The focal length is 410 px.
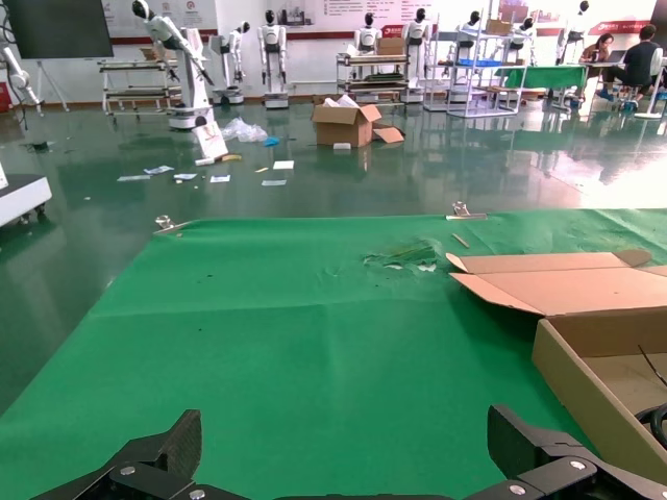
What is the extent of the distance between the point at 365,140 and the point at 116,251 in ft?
8.388

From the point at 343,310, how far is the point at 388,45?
5.115 metres

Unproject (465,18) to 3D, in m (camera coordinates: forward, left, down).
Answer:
(5.121, -1.702, -2.906)

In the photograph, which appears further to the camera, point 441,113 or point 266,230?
point 441,113

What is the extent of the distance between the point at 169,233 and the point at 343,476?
1.970 feet

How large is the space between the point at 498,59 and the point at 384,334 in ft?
17.030

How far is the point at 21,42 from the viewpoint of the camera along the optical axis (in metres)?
4.641

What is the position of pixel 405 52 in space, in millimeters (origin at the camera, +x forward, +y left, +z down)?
(4920, -910, -2365)

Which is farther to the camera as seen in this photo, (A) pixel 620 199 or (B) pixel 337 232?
(A) pixel 620 199

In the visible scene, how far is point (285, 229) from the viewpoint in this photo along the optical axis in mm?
806

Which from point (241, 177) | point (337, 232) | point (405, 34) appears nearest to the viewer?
point (337, 232)

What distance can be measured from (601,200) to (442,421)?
118.55 inches

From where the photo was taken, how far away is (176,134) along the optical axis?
14.914 ft

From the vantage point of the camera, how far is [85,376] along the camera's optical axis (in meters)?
0.452

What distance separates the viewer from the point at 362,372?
44.9cm

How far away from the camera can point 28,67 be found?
5.135 metres

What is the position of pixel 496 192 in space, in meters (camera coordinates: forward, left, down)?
(2.937, -1.195, -0.402)

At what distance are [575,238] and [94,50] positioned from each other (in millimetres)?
5832

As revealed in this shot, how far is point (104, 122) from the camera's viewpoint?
16.279ft

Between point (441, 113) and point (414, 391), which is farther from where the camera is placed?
point (441, 113)

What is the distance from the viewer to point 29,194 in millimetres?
2505

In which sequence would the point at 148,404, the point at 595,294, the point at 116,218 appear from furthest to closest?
the point at 116,218 → the point at 595,294 → the point at 148,404

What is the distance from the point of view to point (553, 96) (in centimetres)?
530.1
